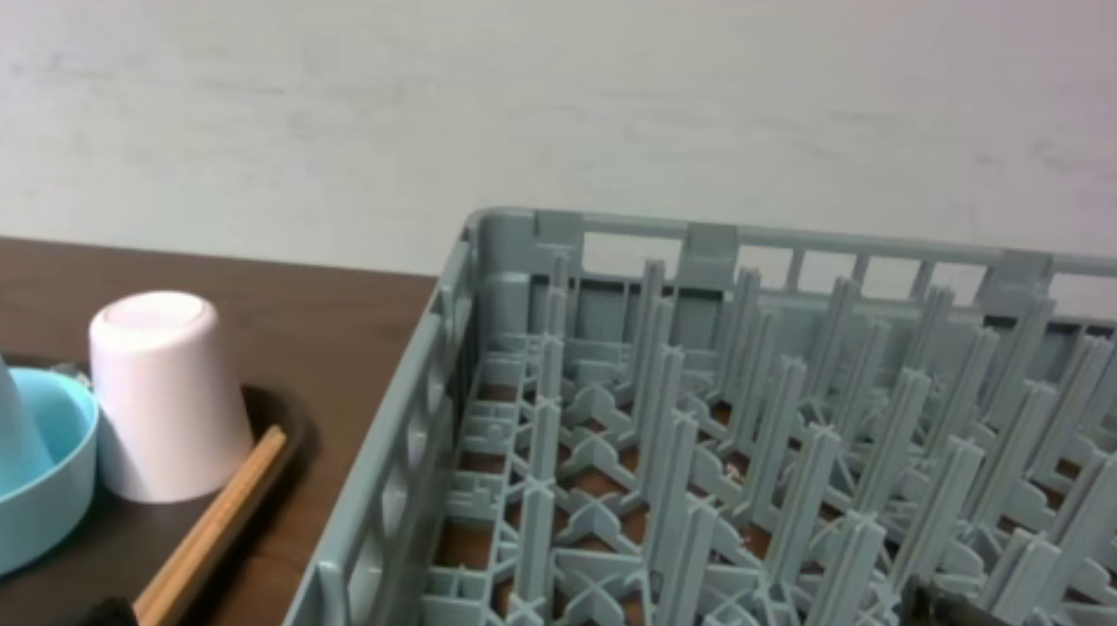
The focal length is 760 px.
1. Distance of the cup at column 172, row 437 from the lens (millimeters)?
Maybe 347mm.
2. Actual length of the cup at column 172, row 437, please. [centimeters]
About 10.0cm.
